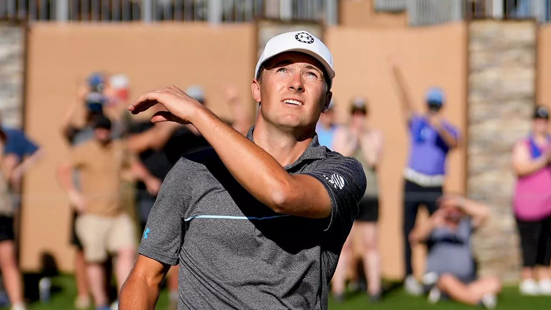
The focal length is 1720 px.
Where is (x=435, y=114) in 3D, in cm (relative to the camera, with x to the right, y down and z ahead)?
(181, -46, 1947)

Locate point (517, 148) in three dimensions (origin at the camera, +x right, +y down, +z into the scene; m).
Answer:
(2.75, -0.07, 19.49)

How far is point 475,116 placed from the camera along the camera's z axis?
22.2 m

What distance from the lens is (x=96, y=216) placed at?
56.8 feet

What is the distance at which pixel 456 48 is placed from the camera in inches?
891

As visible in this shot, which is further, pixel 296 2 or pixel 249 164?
pixel 296 2

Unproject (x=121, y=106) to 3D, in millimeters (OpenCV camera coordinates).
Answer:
(-1727, -543, 19213)

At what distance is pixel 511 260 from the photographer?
852 inches

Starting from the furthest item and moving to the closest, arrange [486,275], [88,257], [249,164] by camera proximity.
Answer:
[486,275]
[88,257]
[249,164]

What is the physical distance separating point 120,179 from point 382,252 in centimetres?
562

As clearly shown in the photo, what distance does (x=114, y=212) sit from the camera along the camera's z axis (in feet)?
56.6

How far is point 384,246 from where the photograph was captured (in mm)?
22302

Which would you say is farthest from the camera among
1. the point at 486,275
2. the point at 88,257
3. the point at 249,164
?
the point at 486,275

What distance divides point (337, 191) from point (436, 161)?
14.0 metres

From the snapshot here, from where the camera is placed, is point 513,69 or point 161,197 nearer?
point 161,197

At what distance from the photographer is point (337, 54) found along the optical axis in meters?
22.8

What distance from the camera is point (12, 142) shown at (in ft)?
61.4

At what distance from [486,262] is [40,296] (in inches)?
231

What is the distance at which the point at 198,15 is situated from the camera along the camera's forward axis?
77.8 feet

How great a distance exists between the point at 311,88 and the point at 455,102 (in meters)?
17.1

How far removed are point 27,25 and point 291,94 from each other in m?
17.3

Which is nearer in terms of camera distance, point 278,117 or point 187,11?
point 278,117

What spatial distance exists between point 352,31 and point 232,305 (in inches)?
696
